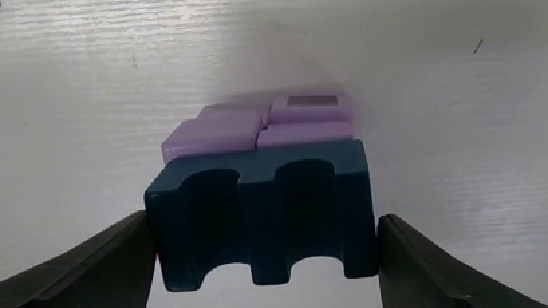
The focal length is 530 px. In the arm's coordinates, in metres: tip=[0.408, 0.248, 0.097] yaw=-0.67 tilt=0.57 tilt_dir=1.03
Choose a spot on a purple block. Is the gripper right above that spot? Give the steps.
Purple block: at (307, 131)
Going straight down, the gripper lands at: (264, 225)
Error right in the picture: about 0.011 m
Error up in the picture: about 0.020 m
Picture right, in the arm's axes = (cos(yaw), sin(yaw)) = (cos(-0.67), sin(-0.67)) = (0.784, -0.621)
Picture up, in the arm's axes = (-sin(yaw), cos(yaw)) = (0.621, 0.784)
Move = error right * picture right + error up * picture up = 0.011 * (0.784, -0.621) + 0.020 * (0.621, 0.784) = (0.021, 0.009) m
Target = tip + move = (0.408, 0.248) + (0.021, 0.009) = (0.429, 0.257) m
Distance to move = sqrt(0.021^2 + 0.009^2) = 0.023 m
Lined up (within 0.02 m)? 0.023 >= 0.02, so no
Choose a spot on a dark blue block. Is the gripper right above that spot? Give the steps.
Dark blue block: at (268, 209)
Going straight down, the gripper lands at: (264, 225)
Error right in the picture: about 0.003 m
Error up in the picture: about 0.010 m
Picture right, in the arm's axes = (cos(yaw), sin(yaw)) = (cos(-0.67), sin(-0.67)) = (0.784, -0.621)
Picture up, in the arm's axes = (-sin(yaw), cos(yaw)) = (0.621, 0.784)
Move = error right * picture right + error up * picture up = 0.003 * (0.784, -0.621) + 0.010 * (0.621, 0.784) = (0.009, 0.006) m
Target = tip + move = (0.408, 0.248) + (0.009, 0.006) = (0.417, 0.254) m
Distance to move = sqrt(0.009^2 + 0.006^2) = 0.011 m
Lined up (within 0.02 m)? 0.011 < 0.02, so yes
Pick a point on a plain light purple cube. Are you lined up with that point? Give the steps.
Plain light purple cube: at (290, 109)
Going straight down, the gripper lands at: (264, 225)
Error right in the picture: about 0.004 m
Error up in the picture: about 0.024 m
Picture right, in the arm's axes = (cos(yaw), sin(yaw)) = (cos(-0.67), sin(-0.67)) = (0.784, -0.621)
Picture up, in the arm's axes = (-sin(yaw), cos(yaw)) = (0.621, 0.784)
Move = error right * picture right + error up * picture up = 0.004 * (0.784, -0.621) + 0.024 * (0.621, 0.784) = (0.018, 0.016) m
Target = tip + move = (0.408, 0.248) + (0.018, 0.016) = (0.426, 0.264) m
Distance to move = sqrt(0.018^2 + 0.016^2) = 0.024 m
Lined up (within 0.02 m)? 0.024 >= 0.02, so no
